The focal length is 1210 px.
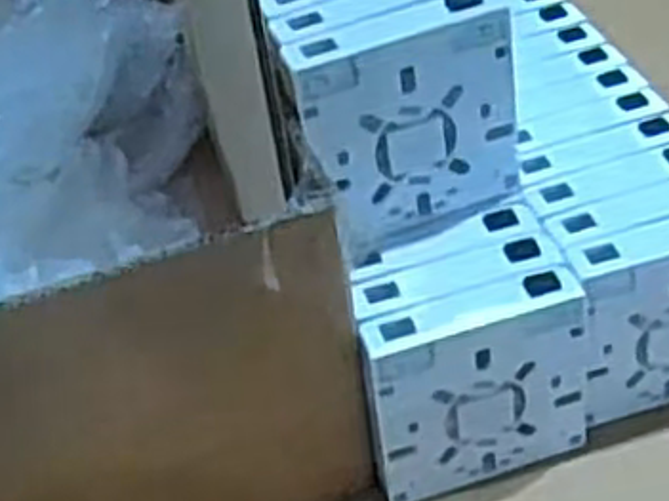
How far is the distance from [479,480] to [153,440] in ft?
0.45

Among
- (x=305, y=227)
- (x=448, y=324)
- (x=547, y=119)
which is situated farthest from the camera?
(x=547, y=119)

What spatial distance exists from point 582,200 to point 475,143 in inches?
2.04

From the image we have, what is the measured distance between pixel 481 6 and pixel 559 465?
0.19 metres

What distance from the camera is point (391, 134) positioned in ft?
1.52

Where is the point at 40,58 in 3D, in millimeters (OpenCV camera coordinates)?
(-129, -85, 540)

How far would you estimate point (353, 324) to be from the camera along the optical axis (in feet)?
1.45

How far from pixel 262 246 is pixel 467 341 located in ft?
0.32

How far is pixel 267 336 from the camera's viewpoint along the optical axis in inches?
16.74

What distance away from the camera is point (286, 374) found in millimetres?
441

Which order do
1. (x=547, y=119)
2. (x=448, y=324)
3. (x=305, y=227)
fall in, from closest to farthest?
(x=305, y=227) < (x=448, y=324) < (x=547, y=119)

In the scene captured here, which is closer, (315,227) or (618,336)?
(315,227)

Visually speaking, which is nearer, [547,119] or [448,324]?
[448,324]

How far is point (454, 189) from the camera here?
48.8cm

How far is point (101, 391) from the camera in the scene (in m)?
0.42

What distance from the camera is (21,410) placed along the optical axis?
417 millimetres

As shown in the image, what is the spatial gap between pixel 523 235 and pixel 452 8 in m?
0.10

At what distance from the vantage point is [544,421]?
0.49 meters

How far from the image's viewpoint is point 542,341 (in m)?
0.46

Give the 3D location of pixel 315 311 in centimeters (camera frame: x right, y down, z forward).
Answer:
(-0.6, 2.1, 42.5)

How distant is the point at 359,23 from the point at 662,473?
21.7 centimetres

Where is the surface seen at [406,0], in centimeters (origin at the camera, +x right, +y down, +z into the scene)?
(2.8, -9.5, 45.7)

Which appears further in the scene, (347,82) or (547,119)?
(547,119)
